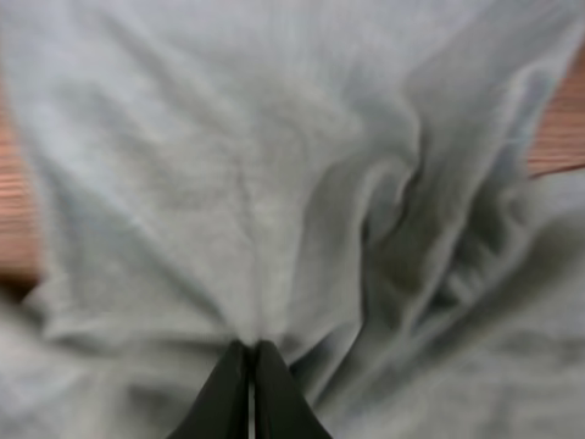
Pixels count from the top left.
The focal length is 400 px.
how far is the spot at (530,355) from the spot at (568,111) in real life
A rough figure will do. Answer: 79 mm
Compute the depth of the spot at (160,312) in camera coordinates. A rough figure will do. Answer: 98 mm
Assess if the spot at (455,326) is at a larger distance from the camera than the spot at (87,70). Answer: Yes
